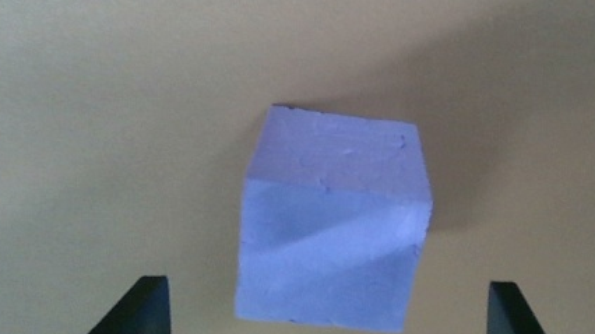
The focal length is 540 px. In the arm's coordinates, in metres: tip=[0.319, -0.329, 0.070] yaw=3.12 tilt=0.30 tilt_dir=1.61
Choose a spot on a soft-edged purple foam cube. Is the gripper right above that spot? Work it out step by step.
Soft-edged purple foam cube: at (330, 217)
Spot straight below the gripper: (331, 263)
Gap right in the image ≈ 0.001 m
Gap up in the image ≈ 0.018 m
Image right, in the arm's axes = (cos(yaw), sin(yaw)) = (cos(3.12), sin(3.12)) = (-1.000, 0.022)
Image up, in the arm's axes = (-sin(yaw), cos(yaw)) = (-0.022, -1.000)
Move = gap right × image right + gap up × image up = 0.001 × (-1.000, 0.022) + 0.018 × (-0.022, -1.000) = (-0.001, -0.018) m
Target = tip + move = (0.319, -0.329) + (-0.001, -0.018) = (0.318, -0.347) m
Length of the move = √((-0.001)² + (-0.018)²) = 0.018 m
Lined up (within 0.02 m)? 0.018 < 0.02, so yes
